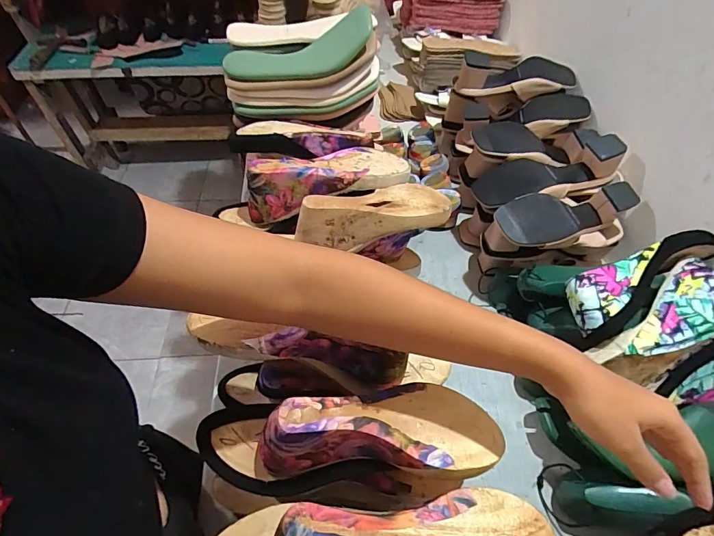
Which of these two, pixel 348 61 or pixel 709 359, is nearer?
pixel 709 359

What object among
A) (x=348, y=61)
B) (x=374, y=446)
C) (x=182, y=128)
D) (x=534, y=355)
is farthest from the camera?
(x=182, y=128)

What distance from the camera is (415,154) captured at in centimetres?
86.1

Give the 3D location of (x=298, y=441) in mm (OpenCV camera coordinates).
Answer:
(-51, 152, 350)

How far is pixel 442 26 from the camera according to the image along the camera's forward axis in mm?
1164

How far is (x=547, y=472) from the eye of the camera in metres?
0.528

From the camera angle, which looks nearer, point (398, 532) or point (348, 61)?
point (398, 532)

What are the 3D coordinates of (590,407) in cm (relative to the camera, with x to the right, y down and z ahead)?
(16.5, 9.8, 28.1)

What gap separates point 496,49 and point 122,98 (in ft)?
6.513

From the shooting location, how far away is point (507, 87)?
2.613 ft

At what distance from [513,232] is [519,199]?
0.191 ft

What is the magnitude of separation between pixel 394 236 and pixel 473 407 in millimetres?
258

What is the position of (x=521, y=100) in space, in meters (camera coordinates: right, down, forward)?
(0.338, -0.343, 0.818)

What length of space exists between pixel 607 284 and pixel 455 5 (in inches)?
39.04

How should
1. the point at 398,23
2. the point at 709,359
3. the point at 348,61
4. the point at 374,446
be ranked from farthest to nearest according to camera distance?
the point at 398,23 → the point at 348,61 → the point at 709,359 → the point at 374,446

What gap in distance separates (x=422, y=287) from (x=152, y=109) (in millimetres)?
2406

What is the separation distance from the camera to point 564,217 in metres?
0.620

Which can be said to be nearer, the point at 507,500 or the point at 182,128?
the point at 507,500

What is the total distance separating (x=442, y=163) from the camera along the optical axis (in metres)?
0.842

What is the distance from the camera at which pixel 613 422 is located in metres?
0.276

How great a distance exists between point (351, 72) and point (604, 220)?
0.481m

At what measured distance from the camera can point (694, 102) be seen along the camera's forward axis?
579 millimetres

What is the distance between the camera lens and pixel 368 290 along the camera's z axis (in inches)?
12.19
